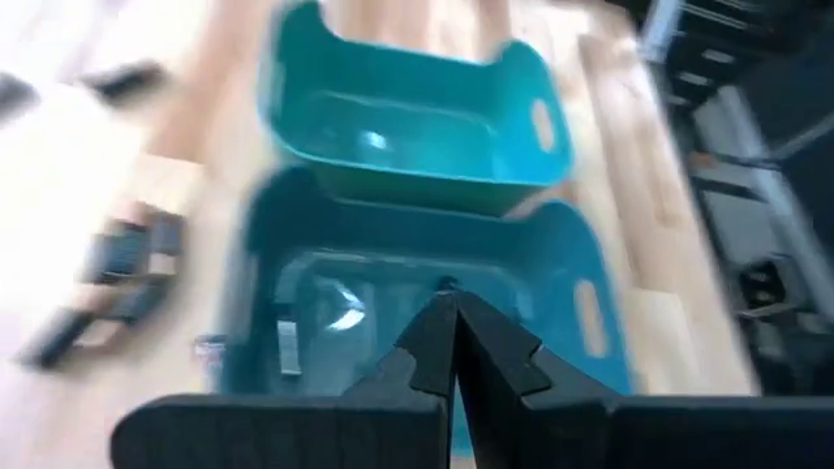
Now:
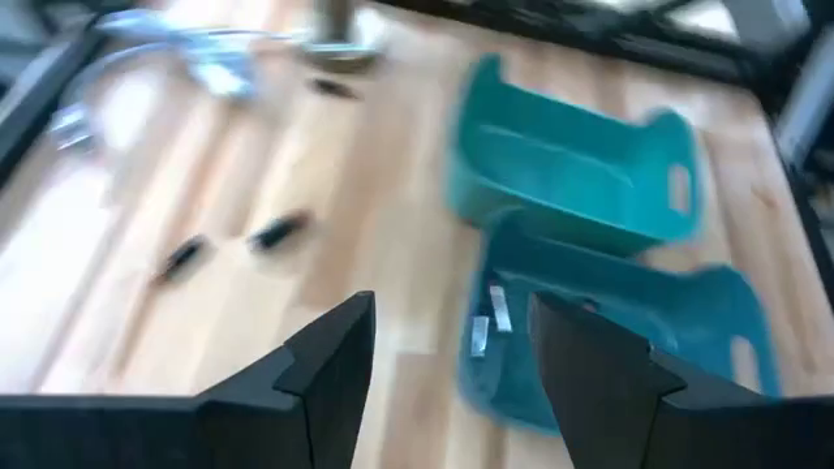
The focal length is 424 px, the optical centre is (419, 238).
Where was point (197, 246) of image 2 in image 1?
[26, 93]
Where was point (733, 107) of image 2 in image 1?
[605, 19]
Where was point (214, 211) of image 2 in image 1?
[50, 63]
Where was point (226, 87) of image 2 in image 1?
out of view
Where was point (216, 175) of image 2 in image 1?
[55, 30]
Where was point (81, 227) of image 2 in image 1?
out of view
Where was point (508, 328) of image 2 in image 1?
hidden
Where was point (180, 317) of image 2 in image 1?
out of view
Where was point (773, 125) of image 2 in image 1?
[640, 36]
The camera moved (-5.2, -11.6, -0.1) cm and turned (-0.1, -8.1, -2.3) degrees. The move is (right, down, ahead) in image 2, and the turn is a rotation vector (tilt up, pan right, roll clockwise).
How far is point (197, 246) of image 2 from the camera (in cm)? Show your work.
Same point in image 1: (26, 93)
Lens distortion: small
Corrected for the turn = (26, 93) rotated by (0.1, 8.1, 2.3) degrees = (130, 95)
Shift in y = 95 - 246 = -151 px
Pixels from centre = 95 - 238 = -143 px
Depth = (focal length × move down - pixels from centre × move ahead) / shift = (424 × (-11.6) - (-143) × (-0.1)) / (-151) = (-4918.4 - 14.3) / (-151) = -4932.7 / (-151) = 32.7 cm
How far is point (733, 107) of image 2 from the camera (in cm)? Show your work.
Same point in image 1: (605, 19)
Lens distortion: small
Corrected for the turn = (605, 19) rotated by (0.1, 8.1, 2.3) degrees = (692, 10)
Shift in y = 10 - 107 = -97 px
Pixels from centre = 10 - 238 = -228 px
Depth = (focal length × move down - pixels from centre × move ahead) / shift = (424 × (-11.6) - (-228) × (-0.1)) / (-97) = (-4918.4 - 22.8) / (-97) = -4941.2 / (-97) = 50.9 cm
